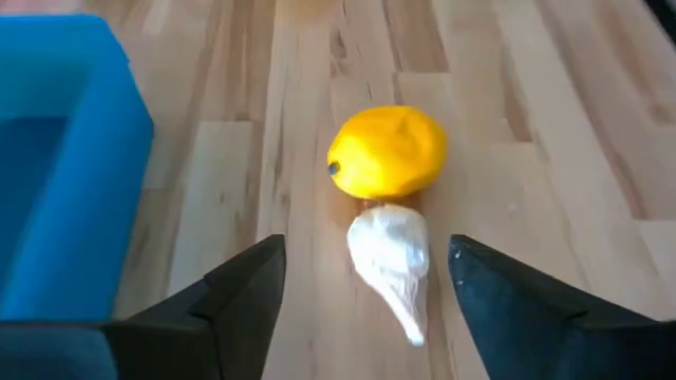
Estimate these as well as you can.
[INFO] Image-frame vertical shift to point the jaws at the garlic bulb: down
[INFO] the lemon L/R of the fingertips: right
